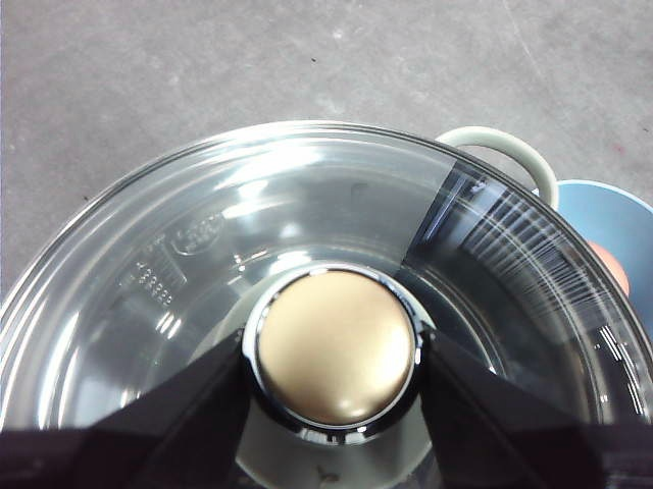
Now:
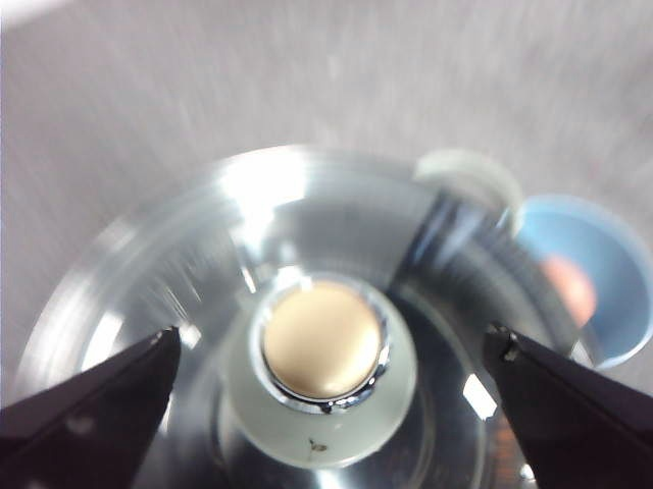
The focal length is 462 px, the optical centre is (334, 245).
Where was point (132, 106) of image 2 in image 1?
[119, 77]
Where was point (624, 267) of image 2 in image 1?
out of view
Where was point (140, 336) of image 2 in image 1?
[119, 333]
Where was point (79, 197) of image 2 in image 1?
[60, 176]
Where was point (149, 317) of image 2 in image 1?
[128, 307]
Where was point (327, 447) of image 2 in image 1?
[339, 477]
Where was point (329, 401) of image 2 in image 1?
[345, 428]
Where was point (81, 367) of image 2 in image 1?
[47, 370]
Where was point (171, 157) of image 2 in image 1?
[162, 133]
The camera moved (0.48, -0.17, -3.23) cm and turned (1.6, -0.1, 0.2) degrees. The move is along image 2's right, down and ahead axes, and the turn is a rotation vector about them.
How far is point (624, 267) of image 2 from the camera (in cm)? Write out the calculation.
In image 1: out of view, so can't triangulate
Estimated depth ≈ 32.8 cm
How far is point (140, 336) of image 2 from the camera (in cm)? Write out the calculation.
In image 1: (119, 333)
Lens distortion: small
Without the rotation = (119, 333) rotated by (-1.6, 0.1, -0.2) degrees = (119, 347)
Disparity in x = 119 − 140 = -21 px
Pixels from centre = 119 − 334 = -215 px
Depth = (focal length × move right − pixels from centre × move ahead) / disparity = (462 × 0.48 − (-215) × (-3.23)) / (-21) = (221.76 − 694.45) / (-21) = -472.69 / (-21) = 22.5 cm
